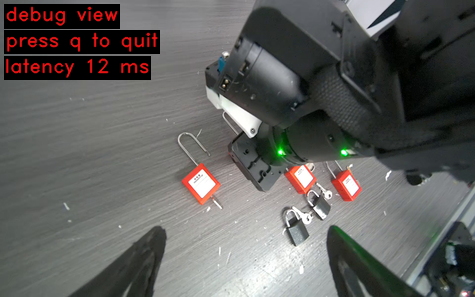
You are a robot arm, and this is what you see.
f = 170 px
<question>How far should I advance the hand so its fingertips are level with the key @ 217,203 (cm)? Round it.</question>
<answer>13</answer>
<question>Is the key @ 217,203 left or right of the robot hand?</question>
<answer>left</answer>
